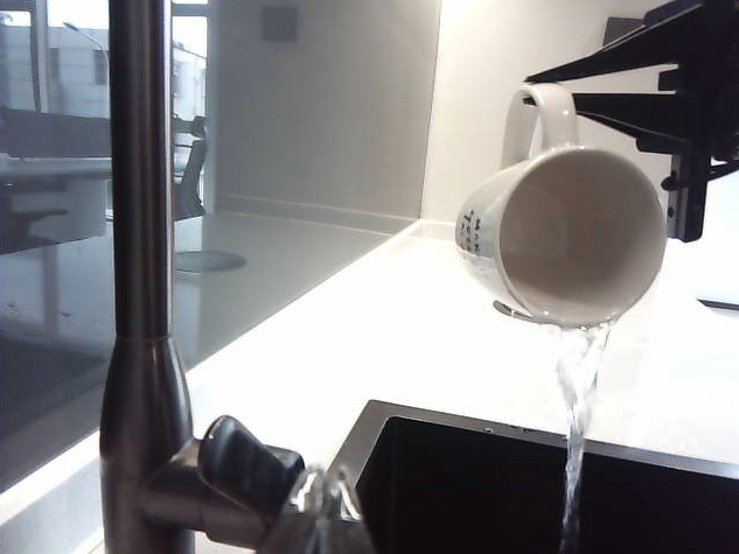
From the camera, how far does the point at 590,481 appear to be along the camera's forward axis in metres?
0.434

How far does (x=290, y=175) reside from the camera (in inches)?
23.64

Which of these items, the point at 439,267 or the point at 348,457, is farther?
the point at 439,267

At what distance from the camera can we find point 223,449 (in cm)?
17.5

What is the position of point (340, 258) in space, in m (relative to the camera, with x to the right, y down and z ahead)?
(-0.044, -0.029, 0.808)

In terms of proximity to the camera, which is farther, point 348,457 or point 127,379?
point 348,457

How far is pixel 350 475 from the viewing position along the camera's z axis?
0.386 metres

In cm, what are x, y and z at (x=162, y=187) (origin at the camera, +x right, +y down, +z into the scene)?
(-8.7, -3.8, 22.7)

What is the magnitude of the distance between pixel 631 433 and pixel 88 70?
0.504 meters

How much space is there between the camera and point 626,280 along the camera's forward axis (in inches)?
10.99

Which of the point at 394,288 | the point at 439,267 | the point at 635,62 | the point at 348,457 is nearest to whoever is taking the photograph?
the point at 635,62

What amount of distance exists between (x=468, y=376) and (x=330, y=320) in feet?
0.712

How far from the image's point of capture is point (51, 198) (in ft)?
0.957

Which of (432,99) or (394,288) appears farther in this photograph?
(432,99)

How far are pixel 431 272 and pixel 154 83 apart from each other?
0.897 metres

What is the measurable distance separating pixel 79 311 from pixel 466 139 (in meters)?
1.132

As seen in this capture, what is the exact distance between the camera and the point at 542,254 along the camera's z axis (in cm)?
31.4

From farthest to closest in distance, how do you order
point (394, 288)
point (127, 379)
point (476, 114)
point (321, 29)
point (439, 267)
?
1. point (476, 114)
2. point (439, 267)
3. point (394, 288)
4. point (321, 29)
5. point (127, 379)

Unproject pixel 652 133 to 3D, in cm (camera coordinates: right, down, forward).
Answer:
(15.2, -7.7, 28.4)

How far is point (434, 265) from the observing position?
115.1 cm

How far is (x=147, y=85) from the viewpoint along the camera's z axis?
21.5cm

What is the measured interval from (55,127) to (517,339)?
1.917ft

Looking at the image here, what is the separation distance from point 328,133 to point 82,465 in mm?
504
